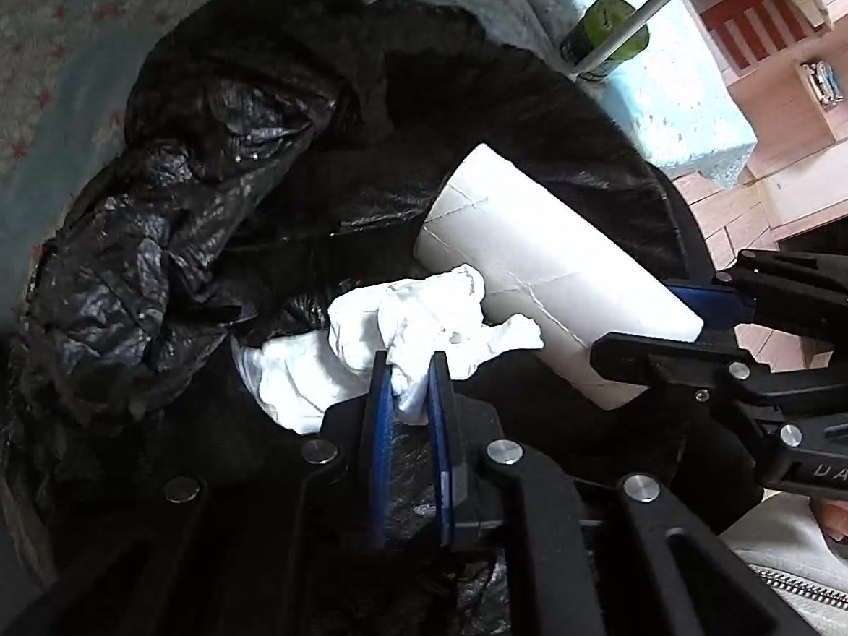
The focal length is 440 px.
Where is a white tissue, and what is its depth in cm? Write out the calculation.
Location: (295, 389)
Edges: (361, 288), (422, 423)
Span in pixels = sqrt((422 - 361)^2 + (423 - 288)^2) = 148 px
True span: about 3.8 cm
Depth = focal length * true span / span in pixels = 440 * 3.8 / 148 = 11.3 cm
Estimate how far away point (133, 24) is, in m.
0.208
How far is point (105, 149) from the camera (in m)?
0.192
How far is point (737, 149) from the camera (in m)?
0.559
